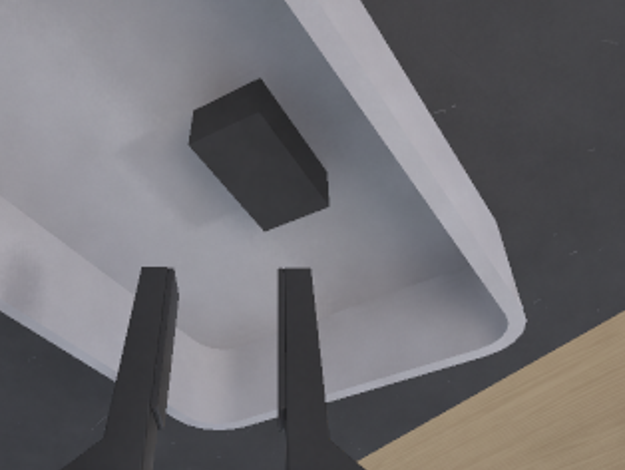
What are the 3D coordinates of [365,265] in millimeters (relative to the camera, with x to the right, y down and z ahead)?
(19, 11, 243)

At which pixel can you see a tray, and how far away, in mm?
(70, 88), 180 mm

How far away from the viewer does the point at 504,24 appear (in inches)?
6.86

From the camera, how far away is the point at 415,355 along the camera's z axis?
0.234 meters

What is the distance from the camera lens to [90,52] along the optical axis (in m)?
0.172

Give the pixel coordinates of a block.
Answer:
(259, 156)

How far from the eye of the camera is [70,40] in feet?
0.553

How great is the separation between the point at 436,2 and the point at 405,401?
212 millimetres

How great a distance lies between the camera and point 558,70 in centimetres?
18.6

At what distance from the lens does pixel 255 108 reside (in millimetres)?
171

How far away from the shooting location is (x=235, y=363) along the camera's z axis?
277mm

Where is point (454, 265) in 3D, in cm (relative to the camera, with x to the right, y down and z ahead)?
(5.2, 1.1, 24.4)

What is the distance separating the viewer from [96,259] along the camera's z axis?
236 mm
